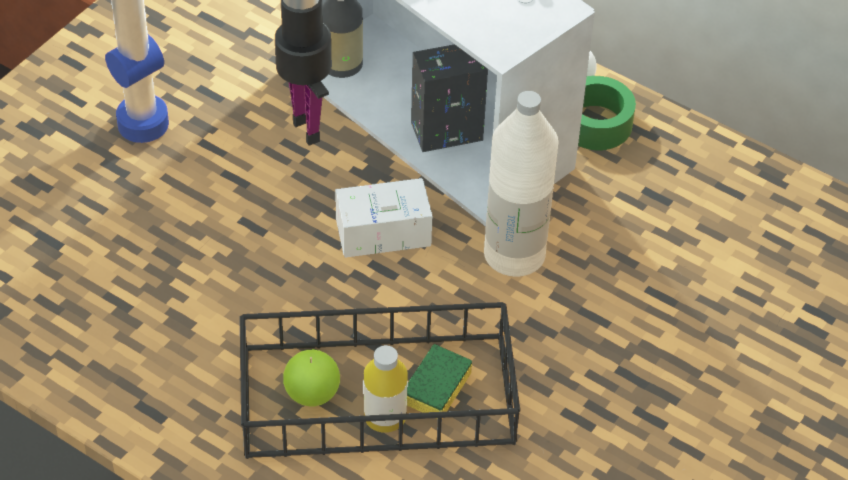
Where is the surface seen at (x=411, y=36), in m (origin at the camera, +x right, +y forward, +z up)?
(-0.020, 2.878, 0.318)

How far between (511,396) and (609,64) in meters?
0.968

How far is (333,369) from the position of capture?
241.5cm

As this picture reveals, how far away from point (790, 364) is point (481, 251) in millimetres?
460

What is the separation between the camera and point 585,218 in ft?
8.761

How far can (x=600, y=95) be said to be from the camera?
2800 millimetres

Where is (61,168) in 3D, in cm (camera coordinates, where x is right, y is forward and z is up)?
(-53.3, 271.0, 10.5)

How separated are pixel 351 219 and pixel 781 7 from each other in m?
0.816

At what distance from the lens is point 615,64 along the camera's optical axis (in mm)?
3213

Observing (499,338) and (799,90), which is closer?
(499,338)

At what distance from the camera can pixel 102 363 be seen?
248.3cm

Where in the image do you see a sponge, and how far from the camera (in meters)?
(438, 380), 2.442 meters

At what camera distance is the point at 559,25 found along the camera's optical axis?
2475mm

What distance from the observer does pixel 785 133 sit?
307.7 centimetres

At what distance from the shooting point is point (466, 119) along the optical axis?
2.707 meters

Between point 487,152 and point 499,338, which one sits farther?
point 487,152

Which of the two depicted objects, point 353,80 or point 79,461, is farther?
point 79,461

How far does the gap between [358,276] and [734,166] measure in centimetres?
59.7
